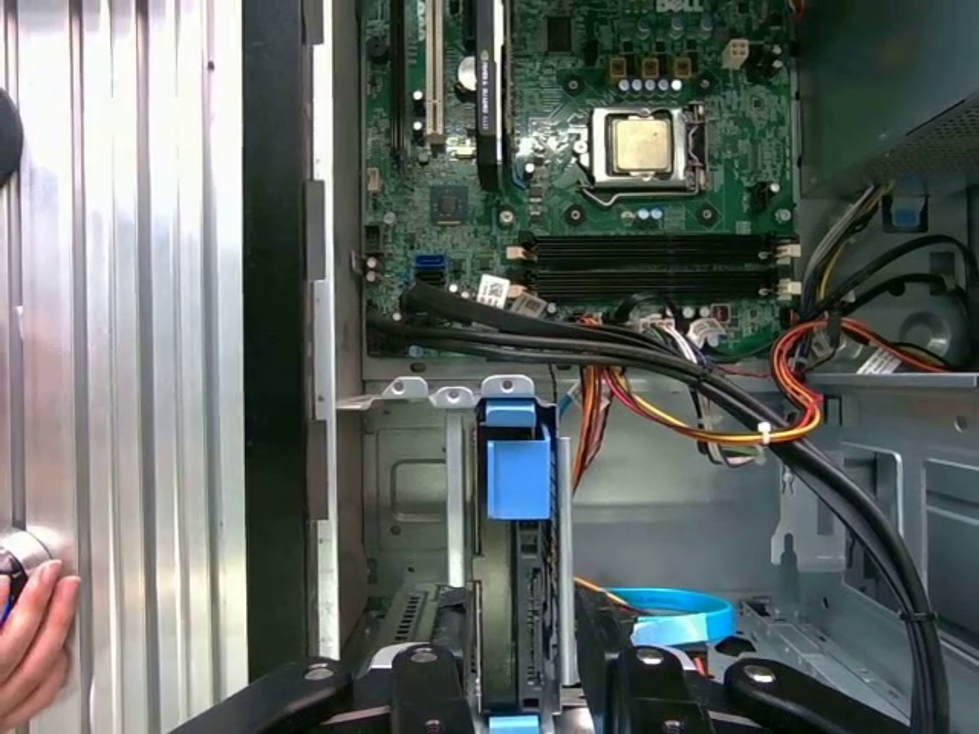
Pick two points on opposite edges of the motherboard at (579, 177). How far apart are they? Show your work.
Real size ~ 24.5 cm
Edge pixels: (363, 177), (793, 177)
Size in pixels = 793 - 363 = 430 px
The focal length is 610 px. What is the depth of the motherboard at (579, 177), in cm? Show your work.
Depth = focal length * real size / size in pixels = 610 * 24.5 / 430 = 34.8 cm
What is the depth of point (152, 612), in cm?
36.1
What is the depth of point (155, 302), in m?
0.361
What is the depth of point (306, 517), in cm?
18.8
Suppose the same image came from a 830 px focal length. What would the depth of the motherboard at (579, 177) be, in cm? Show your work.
Depth = focal length * real size / size in pixels = 830 * 24.5 / 430 = 47.3 cm
